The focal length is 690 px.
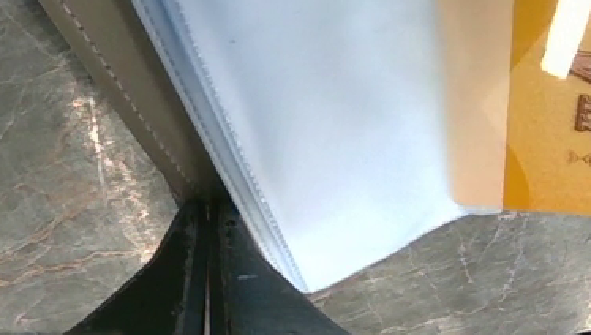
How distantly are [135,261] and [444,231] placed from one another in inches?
3.13

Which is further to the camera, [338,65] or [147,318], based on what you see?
[338,65]

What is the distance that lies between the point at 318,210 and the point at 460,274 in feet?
0.263

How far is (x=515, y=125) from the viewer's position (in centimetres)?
13.4

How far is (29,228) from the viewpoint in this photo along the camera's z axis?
0.468ft

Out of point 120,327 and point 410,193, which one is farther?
point 410,193

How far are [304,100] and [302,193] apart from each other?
22mm

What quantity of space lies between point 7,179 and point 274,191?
53 millimetres

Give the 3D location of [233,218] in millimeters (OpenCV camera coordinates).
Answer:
(-12, 9, 128)

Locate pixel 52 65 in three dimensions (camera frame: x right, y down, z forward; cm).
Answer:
(-4.1, -1.7, 11.2)

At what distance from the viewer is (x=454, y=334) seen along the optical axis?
0.233 m

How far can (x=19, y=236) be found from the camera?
0.472 ft

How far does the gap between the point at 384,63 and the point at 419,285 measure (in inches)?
3.91

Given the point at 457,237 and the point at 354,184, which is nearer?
the point at 354,184

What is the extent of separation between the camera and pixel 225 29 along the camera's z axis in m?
0.101

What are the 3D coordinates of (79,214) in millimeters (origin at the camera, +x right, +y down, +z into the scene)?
(-46, 10, 143)

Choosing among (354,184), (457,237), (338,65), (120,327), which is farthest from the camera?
(457,237)

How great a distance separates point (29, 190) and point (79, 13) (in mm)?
48

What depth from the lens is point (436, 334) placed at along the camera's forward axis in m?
0.230

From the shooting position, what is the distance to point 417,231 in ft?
0.518

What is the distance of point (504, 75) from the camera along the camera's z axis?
0.124 metres

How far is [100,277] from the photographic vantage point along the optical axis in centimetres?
16.3

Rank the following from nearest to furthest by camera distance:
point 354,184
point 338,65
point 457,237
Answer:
point 338,65, point 354,184, point 457,237
